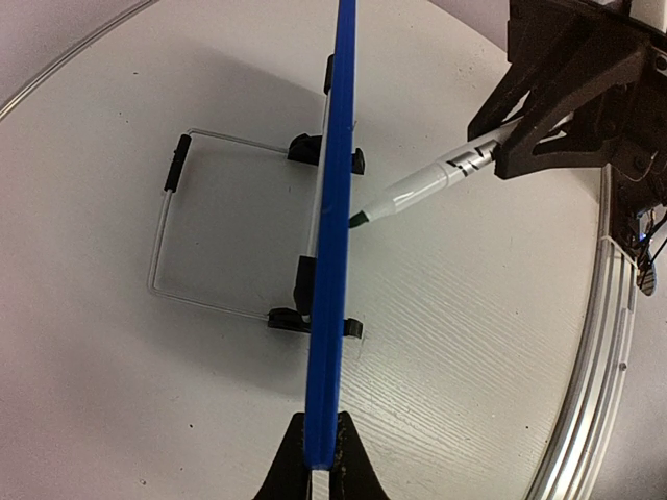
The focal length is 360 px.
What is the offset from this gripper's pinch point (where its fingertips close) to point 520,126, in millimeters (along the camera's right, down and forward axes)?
(68, -92, 12)

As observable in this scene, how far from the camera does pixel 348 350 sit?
28.0 cm

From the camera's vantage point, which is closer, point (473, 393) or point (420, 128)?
point (473, 393)

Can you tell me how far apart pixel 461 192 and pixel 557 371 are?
0.231 meters

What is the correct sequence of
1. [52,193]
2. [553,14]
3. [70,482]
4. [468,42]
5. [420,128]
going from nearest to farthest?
[553,14], [70,482], [52,193], [420,128], [468,42]

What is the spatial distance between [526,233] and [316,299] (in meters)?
0.390

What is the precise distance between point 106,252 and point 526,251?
1.404 feet

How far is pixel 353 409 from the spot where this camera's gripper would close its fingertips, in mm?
190

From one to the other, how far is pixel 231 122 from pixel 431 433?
34.8 cm

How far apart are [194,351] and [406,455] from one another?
195 millimetres

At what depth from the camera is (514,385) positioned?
0.987ft

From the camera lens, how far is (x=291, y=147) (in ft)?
1.085

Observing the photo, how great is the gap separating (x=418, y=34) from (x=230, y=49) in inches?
11.26

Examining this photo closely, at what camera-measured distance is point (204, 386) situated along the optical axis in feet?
0.805

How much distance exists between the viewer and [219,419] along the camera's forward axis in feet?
0.783

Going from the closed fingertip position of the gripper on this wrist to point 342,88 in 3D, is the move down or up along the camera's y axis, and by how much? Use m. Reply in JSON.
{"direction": "up", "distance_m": 0.090}

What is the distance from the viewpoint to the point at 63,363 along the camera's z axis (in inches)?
8.71

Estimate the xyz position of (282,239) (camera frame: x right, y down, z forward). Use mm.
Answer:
(-36, -4, 302)

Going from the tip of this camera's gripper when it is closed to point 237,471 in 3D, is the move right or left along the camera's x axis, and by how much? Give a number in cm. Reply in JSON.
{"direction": "left", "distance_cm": 6.7}

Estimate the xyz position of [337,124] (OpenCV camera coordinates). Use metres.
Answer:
(0.003, -0.027, 0.077)

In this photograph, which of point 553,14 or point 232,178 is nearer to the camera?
point 553,14

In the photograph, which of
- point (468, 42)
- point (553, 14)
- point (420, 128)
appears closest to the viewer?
point (553, 14)

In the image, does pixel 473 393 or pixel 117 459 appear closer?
pixel 117 459

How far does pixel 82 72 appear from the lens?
1.048ft

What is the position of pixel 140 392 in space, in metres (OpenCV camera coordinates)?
(-0.142, 0.114, 0.231)

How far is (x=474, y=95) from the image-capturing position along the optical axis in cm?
44.1

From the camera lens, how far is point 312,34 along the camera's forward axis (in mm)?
410
